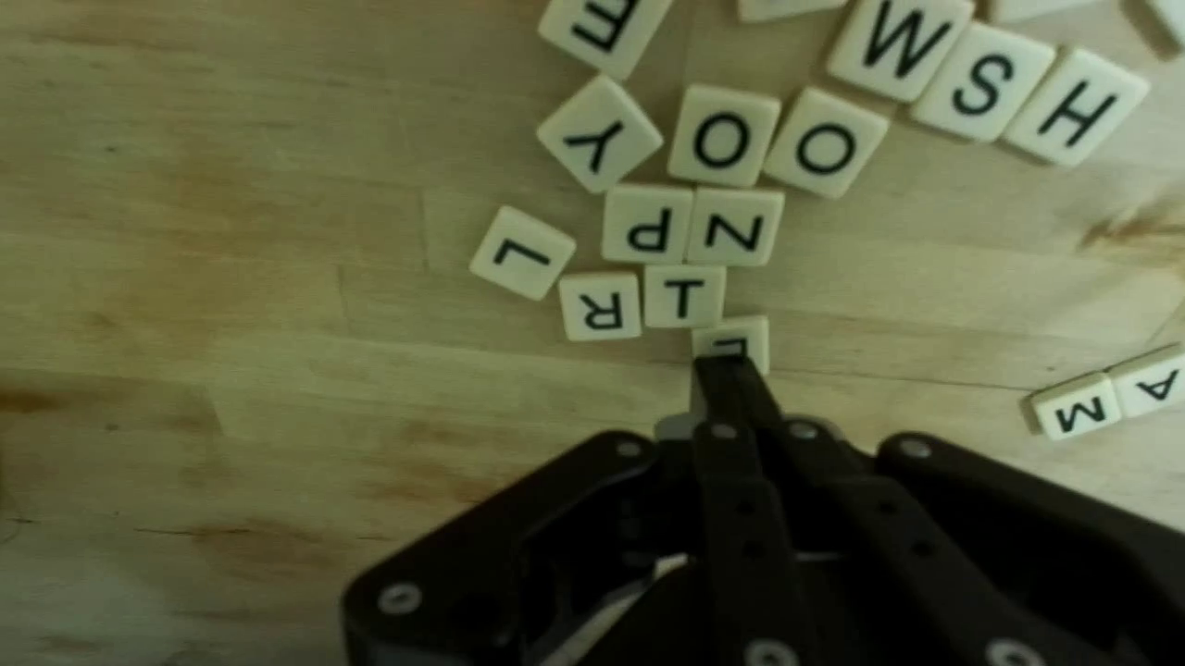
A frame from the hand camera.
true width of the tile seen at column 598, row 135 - 19 mm
